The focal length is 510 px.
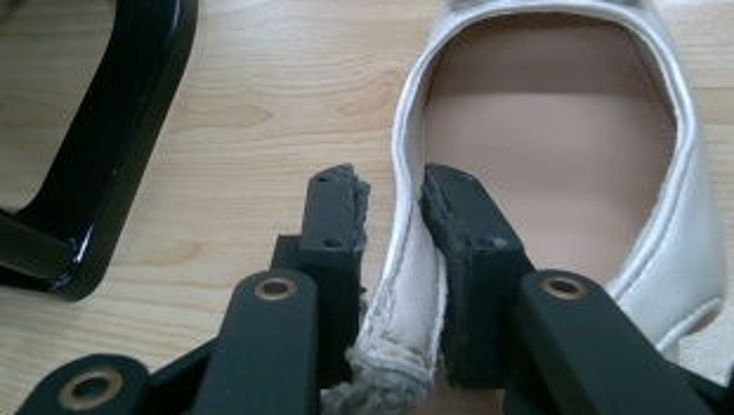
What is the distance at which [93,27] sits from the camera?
0.27 meters

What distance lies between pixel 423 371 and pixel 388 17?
160mm

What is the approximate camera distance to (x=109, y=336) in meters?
0.18

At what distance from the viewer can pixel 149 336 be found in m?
0.18

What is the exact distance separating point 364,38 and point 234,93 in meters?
0.06

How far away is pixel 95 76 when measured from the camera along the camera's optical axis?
0.23m

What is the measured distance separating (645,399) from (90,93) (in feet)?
0.79

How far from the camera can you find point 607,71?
16.4 centimetres

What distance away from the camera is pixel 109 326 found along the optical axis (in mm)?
184

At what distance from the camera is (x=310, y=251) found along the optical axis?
0.08 meters

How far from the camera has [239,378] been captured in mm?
56

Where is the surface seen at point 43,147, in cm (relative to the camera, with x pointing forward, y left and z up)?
(23.6, 15.4, 2.9)

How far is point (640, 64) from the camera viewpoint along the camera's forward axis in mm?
157

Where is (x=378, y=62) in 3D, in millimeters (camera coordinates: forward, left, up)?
(199, -5, 57)

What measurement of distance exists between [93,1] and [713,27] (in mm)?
294

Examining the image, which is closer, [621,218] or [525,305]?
[525,305]

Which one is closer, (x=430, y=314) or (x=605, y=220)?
(x=430, y=314)

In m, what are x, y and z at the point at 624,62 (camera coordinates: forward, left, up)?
(0.162, -0.081, 0.046)

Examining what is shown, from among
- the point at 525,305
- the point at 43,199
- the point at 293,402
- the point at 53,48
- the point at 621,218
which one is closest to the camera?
the point at 293,402

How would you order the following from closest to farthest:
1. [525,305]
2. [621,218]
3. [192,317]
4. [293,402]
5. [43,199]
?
[293,402], [525,305], [621,218], [192,317], [43,199]

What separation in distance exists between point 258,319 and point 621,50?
15.0cm

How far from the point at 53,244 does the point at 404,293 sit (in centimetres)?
14.6

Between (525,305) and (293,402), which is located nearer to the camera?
(293,402)
